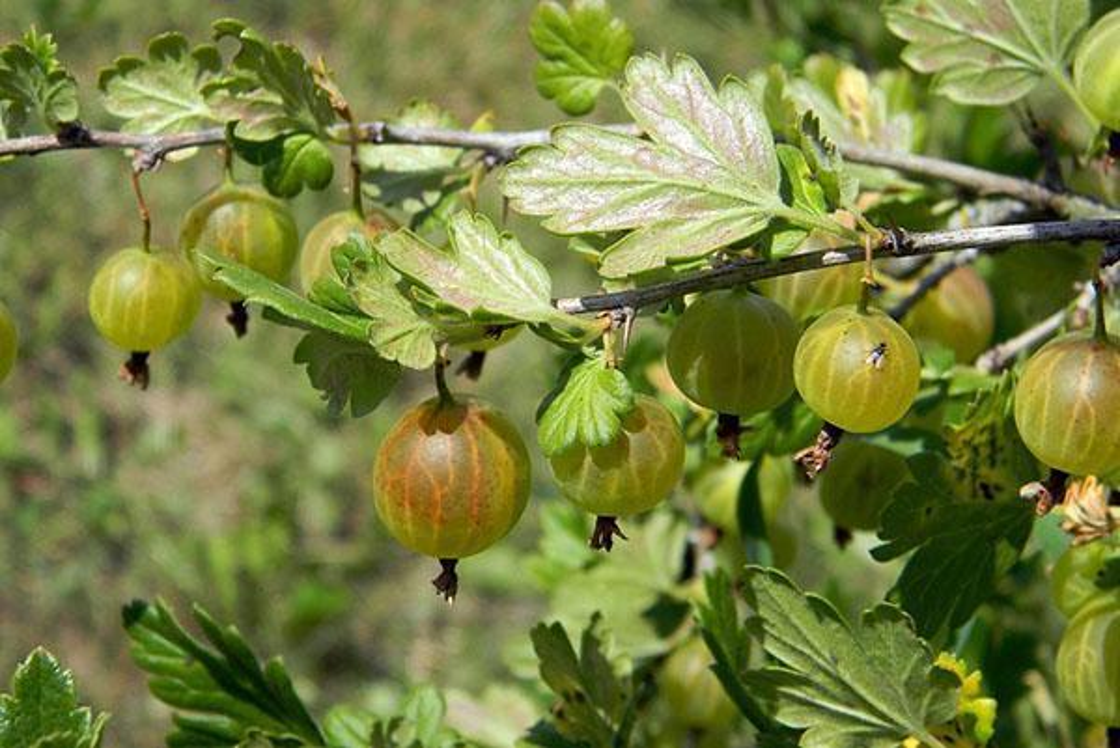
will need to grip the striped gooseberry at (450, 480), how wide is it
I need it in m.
About 0.018 metres.
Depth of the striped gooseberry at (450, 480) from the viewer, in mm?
About 248 millimetres.
